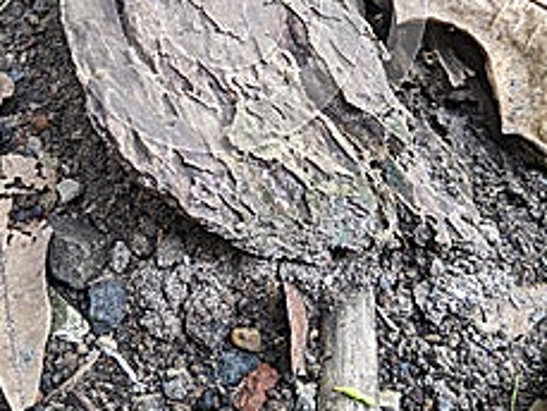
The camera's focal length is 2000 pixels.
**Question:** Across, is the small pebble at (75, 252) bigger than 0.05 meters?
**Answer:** No

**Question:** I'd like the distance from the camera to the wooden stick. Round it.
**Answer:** 0.82 meters

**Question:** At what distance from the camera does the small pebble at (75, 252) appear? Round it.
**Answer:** 0.86 meters

